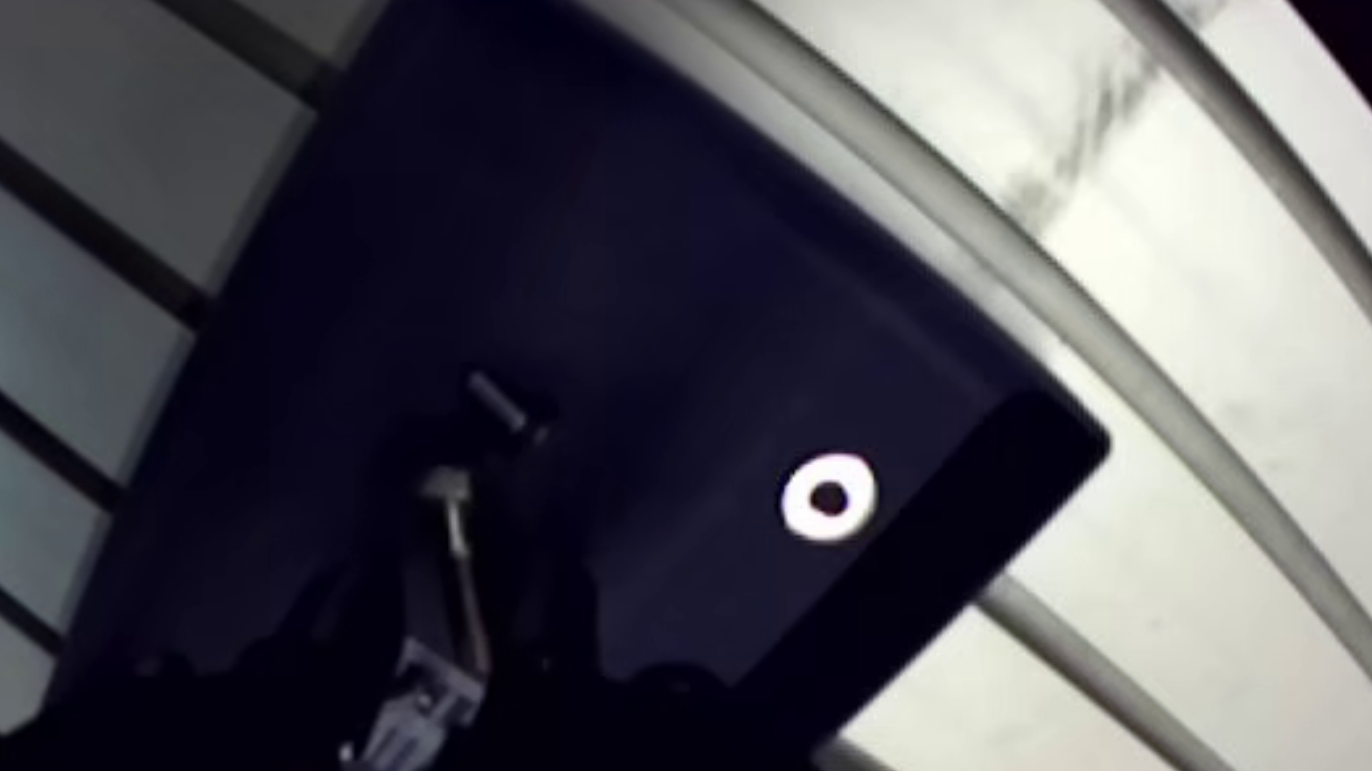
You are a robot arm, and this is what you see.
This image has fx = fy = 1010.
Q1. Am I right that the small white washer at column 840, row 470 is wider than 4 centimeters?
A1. No.

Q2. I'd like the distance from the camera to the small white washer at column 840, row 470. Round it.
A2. 0.18 meters.

